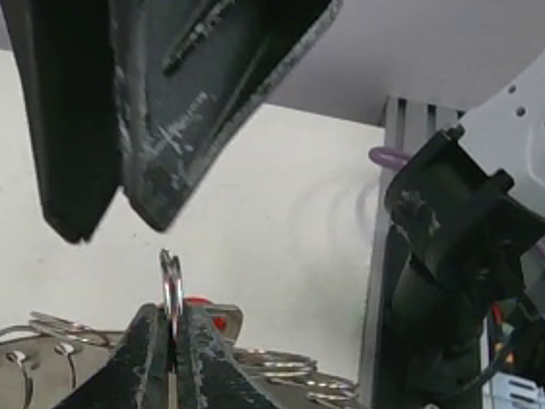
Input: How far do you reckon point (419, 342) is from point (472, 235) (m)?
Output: 0.106 m
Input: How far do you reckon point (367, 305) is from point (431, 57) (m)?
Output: 0.309 m
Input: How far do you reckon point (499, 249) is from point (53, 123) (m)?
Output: 0.336 m
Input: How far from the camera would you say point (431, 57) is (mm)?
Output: 772 mm
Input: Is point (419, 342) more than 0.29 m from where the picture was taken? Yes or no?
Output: Yes
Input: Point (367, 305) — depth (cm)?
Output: 56.9 cm
